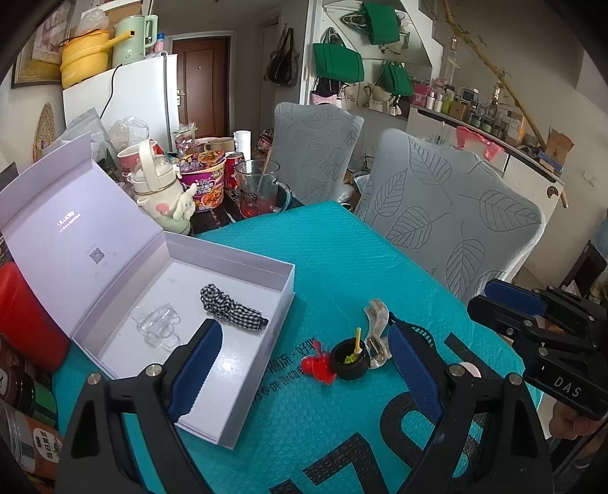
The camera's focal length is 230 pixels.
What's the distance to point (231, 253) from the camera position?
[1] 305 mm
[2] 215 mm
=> 1
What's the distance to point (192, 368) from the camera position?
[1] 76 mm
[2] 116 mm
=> 1
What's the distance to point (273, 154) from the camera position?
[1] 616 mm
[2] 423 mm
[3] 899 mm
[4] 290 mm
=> 3
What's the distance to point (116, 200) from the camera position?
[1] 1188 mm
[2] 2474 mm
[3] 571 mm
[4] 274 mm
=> 4
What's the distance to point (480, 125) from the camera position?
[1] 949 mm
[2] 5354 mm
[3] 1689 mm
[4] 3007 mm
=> 1
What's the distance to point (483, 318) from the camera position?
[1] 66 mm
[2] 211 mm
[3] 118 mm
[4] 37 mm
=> 3
